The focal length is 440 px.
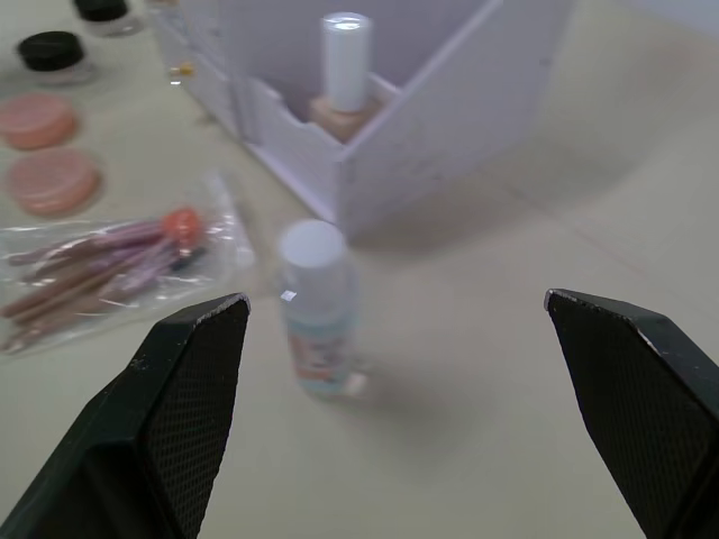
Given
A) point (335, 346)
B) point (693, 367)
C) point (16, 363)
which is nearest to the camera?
point (693, 367)

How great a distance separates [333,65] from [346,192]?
2.64 inches

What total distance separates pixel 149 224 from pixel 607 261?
0.302 m

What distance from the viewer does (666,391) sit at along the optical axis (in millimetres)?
63

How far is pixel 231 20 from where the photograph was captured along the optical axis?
0.257 m

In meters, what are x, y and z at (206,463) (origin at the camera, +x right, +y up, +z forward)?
(-0.025, -0.033, 0.073)

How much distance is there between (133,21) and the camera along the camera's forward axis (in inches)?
18.57

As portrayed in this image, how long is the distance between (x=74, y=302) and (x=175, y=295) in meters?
0.055

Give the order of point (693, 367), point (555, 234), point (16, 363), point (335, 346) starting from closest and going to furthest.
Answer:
1. point (693, 367)
2. point (335, 346)
3. point (16, 363)
4. point (555, 234)

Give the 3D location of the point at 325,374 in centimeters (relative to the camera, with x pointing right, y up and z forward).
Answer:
(-1.5, -4.8, 19.8)

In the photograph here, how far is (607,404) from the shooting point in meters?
0.078

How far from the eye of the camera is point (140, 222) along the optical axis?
0.948 feet

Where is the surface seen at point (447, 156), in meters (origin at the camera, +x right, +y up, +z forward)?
(0.060, 0.074, 0.298)

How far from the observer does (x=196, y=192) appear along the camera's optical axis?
313 millimetres

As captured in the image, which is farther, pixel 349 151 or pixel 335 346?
pixel 349 151

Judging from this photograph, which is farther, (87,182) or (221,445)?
(87,182)

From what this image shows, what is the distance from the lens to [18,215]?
293 millimetres

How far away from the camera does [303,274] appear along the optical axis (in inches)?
5.80

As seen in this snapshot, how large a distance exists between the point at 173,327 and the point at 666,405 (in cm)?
7.6

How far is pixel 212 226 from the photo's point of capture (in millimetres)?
293

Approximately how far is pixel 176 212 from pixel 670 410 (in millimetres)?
284

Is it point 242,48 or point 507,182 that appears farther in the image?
point 507,182

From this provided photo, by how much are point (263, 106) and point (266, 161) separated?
42 mm
